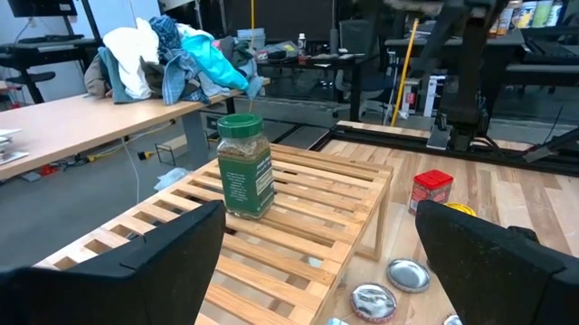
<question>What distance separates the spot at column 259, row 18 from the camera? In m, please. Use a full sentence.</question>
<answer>In camera coordinates, the spot at column 259, row 18 has a depth of 2.676 m.</answer>
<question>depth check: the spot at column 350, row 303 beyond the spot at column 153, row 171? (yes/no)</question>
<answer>No</answer>
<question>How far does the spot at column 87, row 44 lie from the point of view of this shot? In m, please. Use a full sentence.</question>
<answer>From where the picture was taken, the spot at column 87, row 44 is about 2.338 m away.</answer>
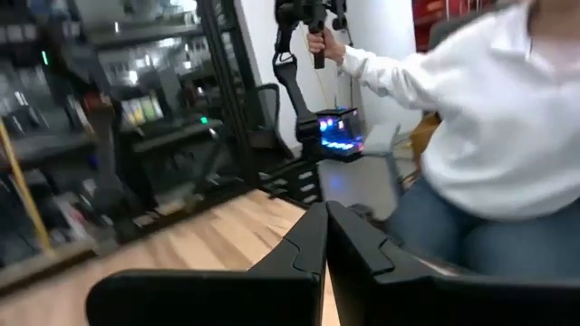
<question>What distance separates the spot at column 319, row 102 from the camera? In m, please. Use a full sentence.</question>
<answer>In camera coordinates, the spot at column 319, row 102 has a depth of 3.287 m.</answer>
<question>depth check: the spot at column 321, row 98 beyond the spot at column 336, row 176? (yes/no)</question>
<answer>Yes</answer>
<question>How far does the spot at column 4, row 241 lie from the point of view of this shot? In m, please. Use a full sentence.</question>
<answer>From where the picture was taken, the spot at column 4, row 241 is about 1.977 m away.</answer>
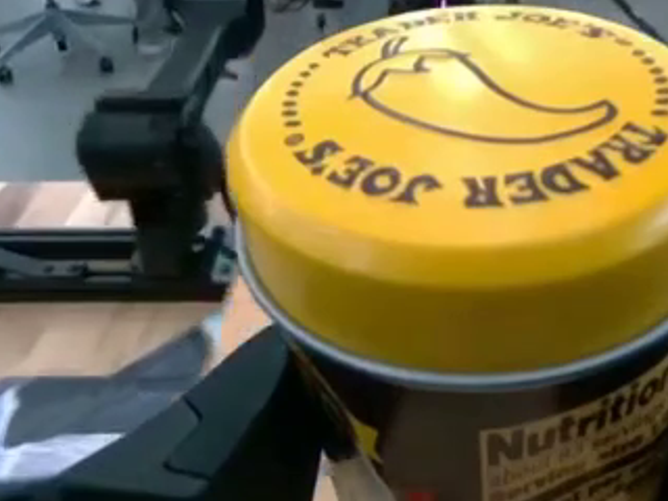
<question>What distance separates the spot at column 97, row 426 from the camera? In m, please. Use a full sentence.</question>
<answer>In camera coordinates, the spot at column 97, row 426 has a depth of 0.425 m.</answer>
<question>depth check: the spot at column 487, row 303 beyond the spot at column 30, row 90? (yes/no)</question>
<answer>No</answer>
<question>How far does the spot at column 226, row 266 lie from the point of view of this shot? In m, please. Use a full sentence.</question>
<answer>From where the picture was taken, the spot at column 226, row 266 is about 0.534 m away.</answer>
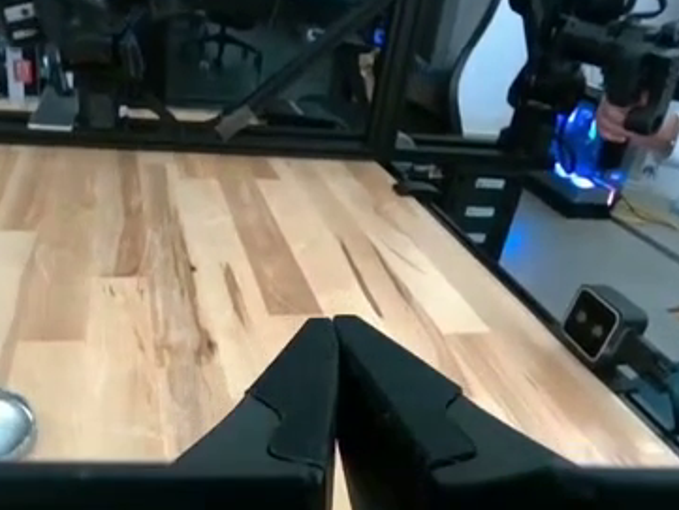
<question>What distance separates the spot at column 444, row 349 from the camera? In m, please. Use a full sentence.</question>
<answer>In camera coordinates, the spot at column 444, row 349 has a depth of 0.460 m.</answer>
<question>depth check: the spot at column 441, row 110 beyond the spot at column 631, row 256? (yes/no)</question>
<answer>No</answer>
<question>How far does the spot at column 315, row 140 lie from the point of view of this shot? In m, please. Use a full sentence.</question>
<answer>From where the picture was taken, the spot at column 315, row 140 is about 0.787 m away.</answer>
